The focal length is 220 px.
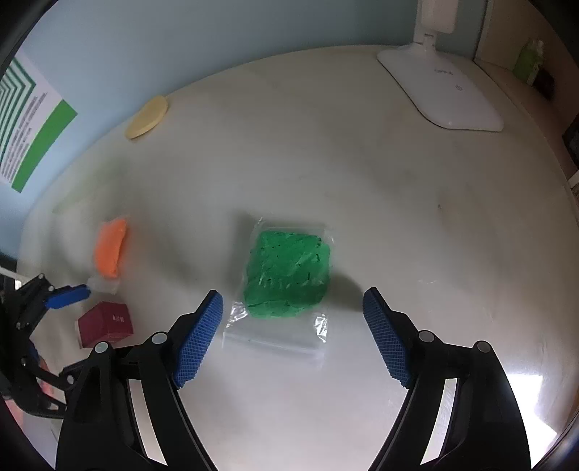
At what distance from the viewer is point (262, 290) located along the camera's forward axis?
4.52 inches

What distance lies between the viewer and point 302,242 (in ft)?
0.393

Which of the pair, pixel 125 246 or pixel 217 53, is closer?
pixel 125 246

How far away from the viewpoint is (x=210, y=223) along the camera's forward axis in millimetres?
152

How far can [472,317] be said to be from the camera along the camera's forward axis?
0.326 ft

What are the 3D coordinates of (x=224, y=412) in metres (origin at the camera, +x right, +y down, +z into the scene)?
(-0.045, 0.116, 0.107)

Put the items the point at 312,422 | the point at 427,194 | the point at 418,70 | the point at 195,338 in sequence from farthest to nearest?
1. the point at 418,70
2. the point at 427,194
3. the point at 312,422
4. the point at 195,338

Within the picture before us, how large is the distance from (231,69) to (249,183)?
0.206m

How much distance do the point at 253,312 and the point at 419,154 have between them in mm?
159

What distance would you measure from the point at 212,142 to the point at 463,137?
0.230 m

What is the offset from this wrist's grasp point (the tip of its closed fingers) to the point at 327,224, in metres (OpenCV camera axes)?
(0.020, -0.044, 0.007)

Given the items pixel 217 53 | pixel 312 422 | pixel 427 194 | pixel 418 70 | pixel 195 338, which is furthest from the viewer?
pixel 217 53

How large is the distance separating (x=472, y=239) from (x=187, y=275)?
0.656 ft

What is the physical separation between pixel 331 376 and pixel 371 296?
0.054 m

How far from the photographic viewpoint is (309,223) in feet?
0.455

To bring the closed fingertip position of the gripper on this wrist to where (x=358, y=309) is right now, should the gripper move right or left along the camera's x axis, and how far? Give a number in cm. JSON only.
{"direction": "right", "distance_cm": 3.6}

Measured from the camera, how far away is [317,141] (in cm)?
15.8

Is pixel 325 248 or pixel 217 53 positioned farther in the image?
pixel 217 53

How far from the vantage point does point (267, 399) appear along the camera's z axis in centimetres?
10.8

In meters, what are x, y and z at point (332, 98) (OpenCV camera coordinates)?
(0.037, -0.127, 0.173)

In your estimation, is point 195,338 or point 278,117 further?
point 278,117

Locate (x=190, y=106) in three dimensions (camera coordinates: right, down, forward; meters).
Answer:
(-0.122, -0.155, 0.211)

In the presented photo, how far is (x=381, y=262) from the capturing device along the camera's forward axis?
0.404 ft

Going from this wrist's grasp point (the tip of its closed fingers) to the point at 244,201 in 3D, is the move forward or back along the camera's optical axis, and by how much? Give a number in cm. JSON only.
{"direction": "forward", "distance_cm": 2.3}

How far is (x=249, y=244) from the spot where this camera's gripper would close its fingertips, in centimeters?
4.4

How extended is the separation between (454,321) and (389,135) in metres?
0.143

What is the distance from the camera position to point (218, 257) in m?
0.142
